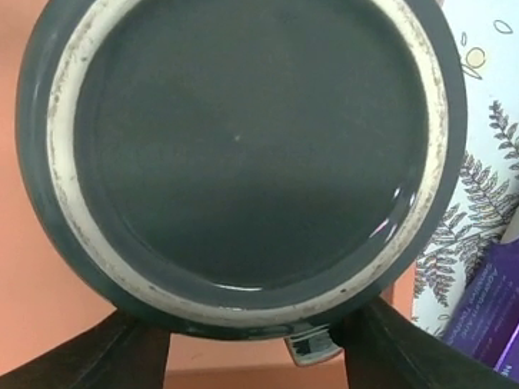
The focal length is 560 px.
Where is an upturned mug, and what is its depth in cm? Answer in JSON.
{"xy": [239, 110], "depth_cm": 10.2}
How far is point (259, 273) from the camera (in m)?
0.11
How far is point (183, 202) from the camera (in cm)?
10.5
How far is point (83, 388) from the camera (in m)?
0.08
